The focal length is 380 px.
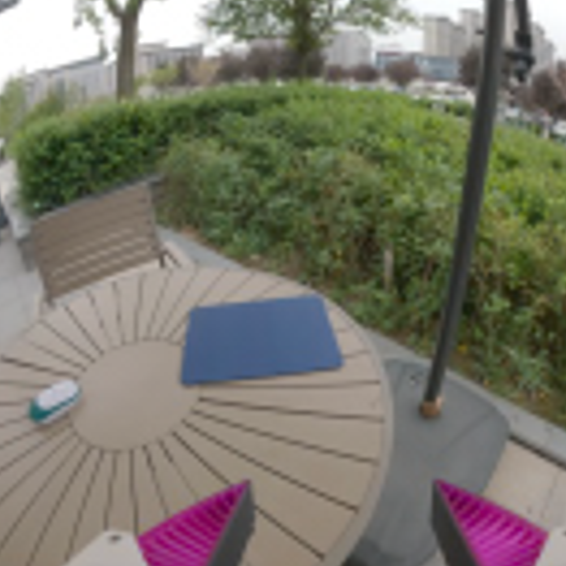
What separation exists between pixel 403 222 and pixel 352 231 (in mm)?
295

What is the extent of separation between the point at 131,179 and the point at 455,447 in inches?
138.65

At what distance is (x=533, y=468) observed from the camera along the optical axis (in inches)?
41.57

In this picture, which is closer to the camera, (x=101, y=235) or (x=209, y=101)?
(x=101, y=235)

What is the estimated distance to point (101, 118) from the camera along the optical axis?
9.633 ft

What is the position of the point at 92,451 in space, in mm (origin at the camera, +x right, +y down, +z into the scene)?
(-275, 215, 437)

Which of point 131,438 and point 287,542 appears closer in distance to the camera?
point 287,542

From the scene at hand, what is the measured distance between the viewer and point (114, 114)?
3.020m

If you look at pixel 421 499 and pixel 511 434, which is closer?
pixel 421 499

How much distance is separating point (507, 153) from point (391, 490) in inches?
55.80

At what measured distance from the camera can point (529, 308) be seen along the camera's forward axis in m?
1.263

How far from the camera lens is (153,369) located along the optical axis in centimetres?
57.6

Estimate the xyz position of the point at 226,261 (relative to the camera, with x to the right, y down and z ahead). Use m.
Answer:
(-0.385, -0.154, 2.566)

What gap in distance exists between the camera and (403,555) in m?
0.771

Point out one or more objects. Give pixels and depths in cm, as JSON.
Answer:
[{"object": "blue mousepad", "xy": [261, 339], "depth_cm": 62.3}, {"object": "mouse", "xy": [54, 399], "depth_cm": 48.8}, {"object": "round tabletop", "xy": [123, 468], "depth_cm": 41.5}]

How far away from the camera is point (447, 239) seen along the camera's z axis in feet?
5.023

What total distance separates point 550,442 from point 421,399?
0.598 meters

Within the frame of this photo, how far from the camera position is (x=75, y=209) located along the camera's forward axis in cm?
115.1
